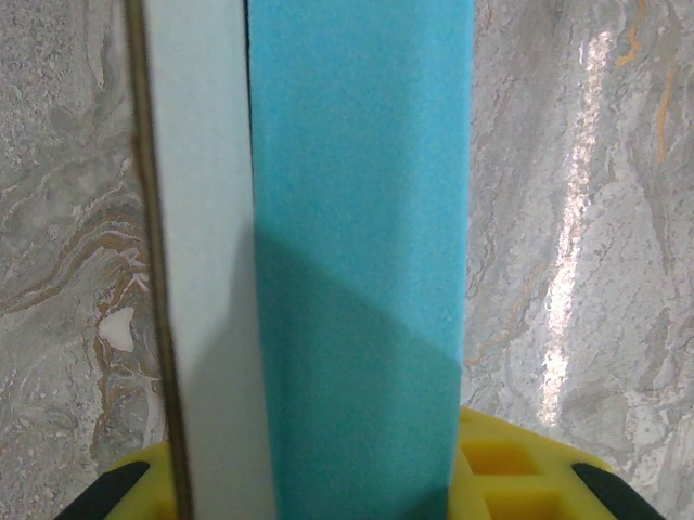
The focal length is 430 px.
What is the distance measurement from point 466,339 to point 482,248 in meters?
0.040

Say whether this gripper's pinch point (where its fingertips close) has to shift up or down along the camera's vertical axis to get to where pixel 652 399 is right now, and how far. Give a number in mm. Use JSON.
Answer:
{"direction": "down", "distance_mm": 25}

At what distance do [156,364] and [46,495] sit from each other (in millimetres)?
95

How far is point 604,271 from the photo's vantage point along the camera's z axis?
176 millimetres

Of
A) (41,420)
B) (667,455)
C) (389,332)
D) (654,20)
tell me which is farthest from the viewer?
(41,420)

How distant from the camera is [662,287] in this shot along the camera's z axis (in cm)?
17.5

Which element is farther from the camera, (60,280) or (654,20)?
(60,280)

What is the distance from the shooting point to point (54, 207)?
0.193m

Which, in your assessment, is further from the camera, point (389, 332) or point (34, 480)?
point (34, 480)

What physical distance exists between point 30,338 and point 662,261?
0.287 metres

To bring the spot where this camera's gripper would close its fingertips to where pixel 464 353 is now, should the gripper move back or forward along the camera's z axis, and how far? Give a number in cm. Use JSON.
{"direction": "forward", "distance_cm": 9.3}

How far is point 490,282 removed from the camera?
181 mm

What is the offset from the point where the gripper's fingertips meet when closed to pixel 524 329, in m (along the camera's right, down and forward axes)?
(0.072, -0.005, 0.089)

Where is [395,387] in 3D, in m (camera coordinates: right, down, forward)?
(0.005, 0.016, 0.054)

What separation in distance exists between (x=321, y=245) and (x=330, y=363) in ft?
0.050

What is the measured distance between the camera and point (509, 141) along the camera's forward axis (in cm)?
17.3

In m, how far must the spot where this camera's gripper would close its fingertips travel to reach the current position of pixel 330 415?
0.041

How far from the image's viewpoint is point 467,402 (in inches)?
7.42

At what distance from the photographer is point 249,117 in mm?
54

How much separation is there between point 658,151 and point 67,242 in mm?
258

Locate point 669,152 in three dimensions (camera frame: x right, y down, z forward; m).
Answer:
(0.127, -0.043, 0.168)

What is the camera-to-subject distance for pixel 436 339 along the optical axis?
55mm

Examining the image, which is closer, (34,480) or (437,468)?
(437,468)

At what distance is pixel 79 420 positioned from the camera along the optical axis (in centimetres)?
20.6

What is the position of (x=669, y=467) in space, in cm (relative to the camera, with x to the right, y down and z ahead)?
(13.9, 9.1, 18.4)

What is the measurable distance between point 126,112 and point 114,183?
0.104 ft

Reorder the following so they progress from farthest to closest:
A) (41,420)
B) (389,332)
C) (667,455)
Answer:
(41,420) → (667,455) → (389,332)
